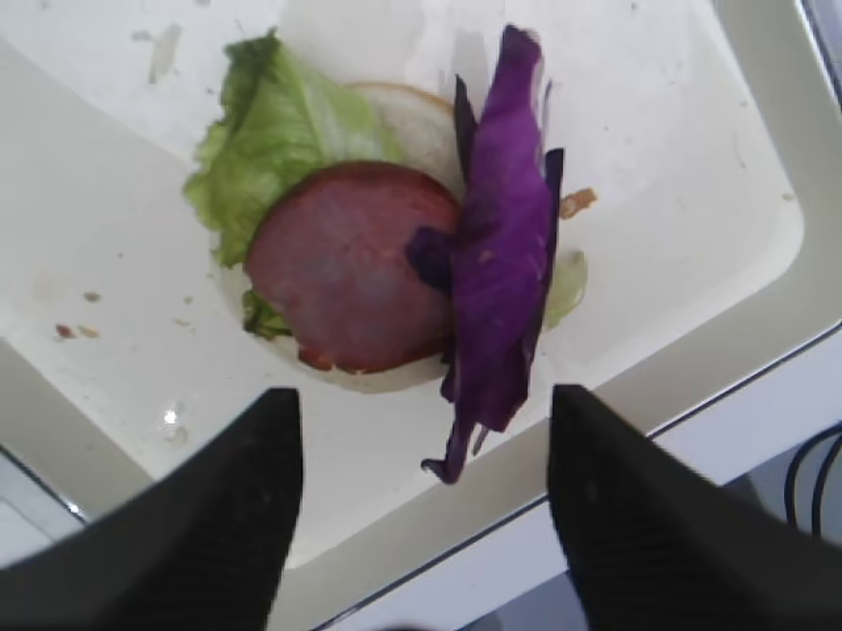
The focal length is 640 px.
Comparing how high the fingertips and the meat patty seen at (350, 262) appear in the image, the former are lower.
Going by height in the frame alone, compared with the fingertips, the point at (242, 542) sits lower.
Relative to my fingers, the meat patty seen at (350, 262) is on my left.
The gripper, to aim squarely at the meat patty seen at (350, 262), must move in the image up.
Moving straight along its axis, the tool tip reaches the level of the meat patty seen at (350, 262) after 5.4 centimeters.
